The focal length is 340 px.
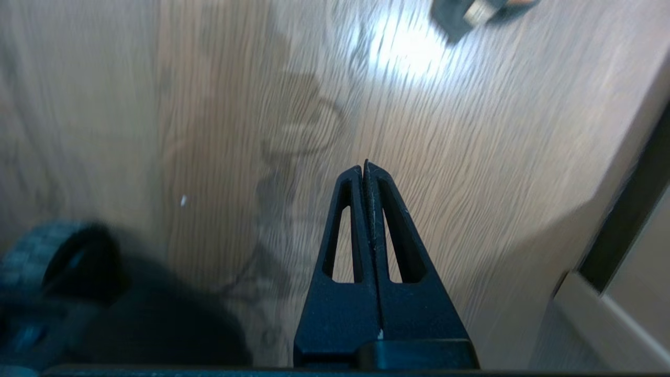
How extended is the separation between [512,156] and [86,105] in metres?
0.552

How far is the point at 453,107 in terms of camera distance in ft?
1.386

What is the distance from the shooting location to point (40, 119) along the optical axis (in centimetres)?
42.2

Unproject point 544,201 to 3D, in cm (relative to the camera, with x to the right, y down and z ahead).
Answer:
(30.0, 2.1, 47.6)

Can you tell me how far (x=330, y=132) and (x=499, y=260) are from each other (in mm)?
328

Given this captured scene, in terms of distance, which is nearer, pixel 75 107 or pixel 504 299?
pixel 75 107

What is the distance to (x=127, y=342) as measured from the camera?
339 millimetres

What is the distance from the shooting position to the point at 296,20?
0.380 metres

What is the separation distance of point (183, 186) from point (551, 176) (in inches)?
19.96

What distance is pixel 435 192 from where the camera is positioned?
1.531 feet

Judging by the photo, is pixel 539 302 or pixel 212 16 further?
pixel 539 302

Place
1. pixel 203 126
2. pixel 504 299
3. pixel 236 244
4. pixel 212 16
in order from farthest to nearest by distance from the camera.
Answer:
pixel 504 299, pixel 236 244, pixel 203 126, pixel 212 16

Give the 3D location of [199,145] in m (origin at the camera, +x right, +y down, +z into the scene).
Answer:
(-0.176, -0.053, 0.435)

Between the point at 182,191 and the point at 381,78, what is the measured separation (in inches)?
11.90

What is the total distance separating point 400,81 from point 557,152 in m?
0.239

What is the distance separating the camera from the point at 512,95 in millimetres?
418

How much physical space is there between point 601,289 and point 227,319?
55.9 cm

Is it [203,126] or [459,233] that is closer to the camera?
[203,126]

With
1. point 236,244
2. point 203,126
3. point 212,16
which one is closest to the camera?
point 212,16

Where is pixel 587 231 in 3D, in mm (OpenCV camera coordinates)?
(376, 67, 493)

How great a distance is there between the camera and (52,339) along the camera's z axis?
292mm

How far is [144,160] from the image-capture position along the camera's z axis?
44.3 centimetres

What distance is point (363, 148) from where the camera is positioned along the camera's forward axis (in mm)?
440
